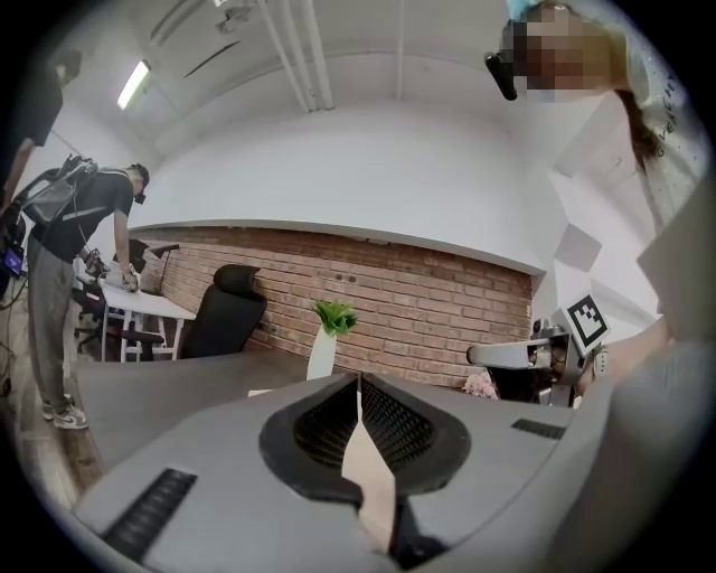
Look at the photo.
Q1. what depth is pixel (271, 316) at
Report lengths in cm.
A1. Approx. 89.8cm.

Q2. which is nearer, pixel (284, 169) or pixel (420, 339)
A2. Pixel (420, 339).

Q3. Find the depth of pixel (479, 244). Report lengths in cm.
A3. Approx. 74.6cm.

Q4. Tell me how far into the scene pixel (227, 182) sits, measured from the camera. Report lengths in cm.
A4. Approx. 105.7cm.

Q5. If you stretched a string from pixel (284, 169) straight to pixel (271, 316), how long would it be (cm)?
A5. Approx. 100.5cm.

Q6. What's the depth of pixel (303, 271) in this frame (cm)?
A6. Approx. 94.6cm.

